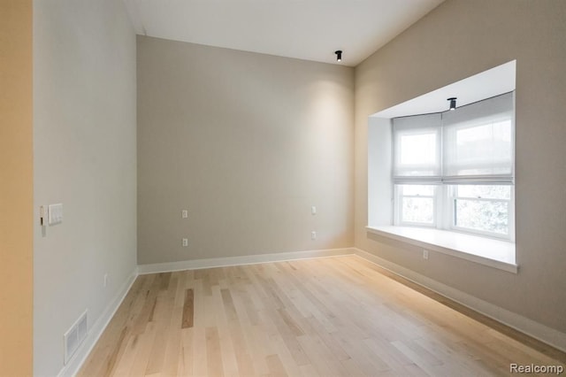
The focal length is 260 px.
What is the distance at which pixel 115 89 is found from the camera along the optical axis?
2727 millimetres

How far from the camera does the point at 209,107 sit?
3.97 metres

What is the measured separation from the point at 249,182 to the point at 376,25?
2819mm

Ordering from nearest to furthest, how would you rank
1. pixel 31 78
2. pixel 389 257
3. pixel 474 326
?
1. pixel 31 78
2. pixel 474 326
3. pixel 389 257

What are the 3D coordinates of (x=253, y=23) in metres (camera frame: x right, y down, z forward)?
(-0.39, -2.17, 3.41)

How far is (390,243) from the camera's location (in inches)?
153

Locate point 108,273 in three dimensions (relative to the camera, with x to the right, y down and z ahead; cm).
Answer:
(-168, 82, 249)

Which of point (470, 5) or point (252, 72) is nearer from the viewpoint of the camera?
point (470, 5)

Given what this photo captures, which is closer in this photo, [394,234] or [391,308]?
[391,308]

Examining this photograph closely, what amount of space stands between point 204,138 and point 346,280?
2900mm

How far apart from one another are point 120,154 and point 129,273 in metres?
1.51

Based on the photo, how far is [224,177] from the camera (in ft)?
13.3

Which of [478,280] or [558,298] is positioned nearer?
[558,298]

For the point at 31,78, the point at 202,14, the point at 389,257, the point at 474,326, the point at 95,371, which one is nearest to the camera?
the point at 31,78

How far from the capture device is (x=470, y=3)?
2678 millimetres

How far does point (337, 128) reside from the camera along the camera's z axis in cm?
464

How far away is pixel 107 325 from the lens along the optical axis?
93.2 inches

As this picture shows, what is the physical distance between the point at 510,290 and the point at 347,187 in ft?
8.79

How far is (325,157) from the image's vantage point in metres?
4.58

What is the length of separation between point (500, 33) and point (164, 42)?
4.04 metres

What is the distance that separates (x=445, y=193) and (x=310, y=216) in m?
2.12

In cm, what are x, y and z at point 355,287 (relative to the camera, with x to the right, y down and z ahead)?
(92, 124, 327)

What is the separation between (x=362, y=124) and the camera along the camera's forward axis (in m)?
4.52
